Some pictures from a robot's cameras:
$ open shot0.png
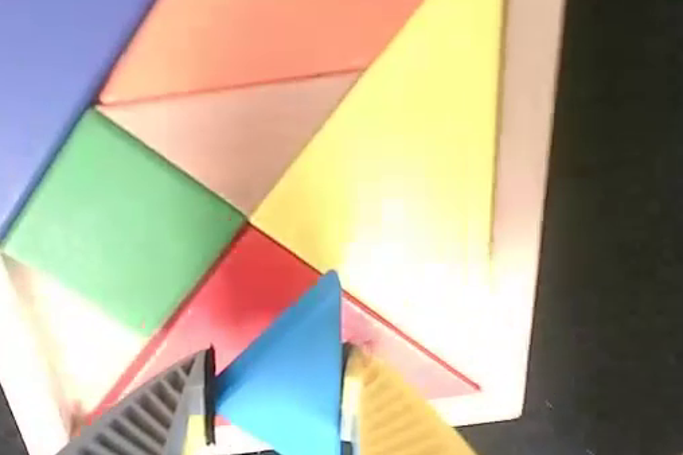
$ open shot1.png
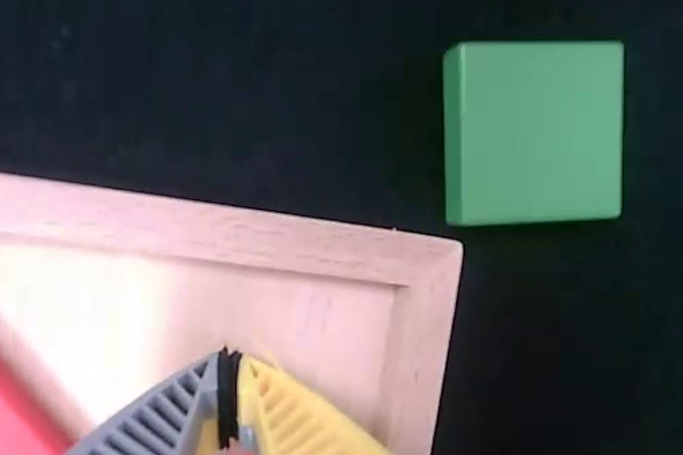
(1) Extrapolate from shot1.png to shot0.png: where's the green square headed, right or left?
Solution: Left
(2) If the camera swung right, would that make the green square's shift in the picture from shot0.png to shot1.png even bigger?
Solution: No
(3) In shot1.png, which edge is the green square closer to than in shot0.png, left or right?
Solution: Right
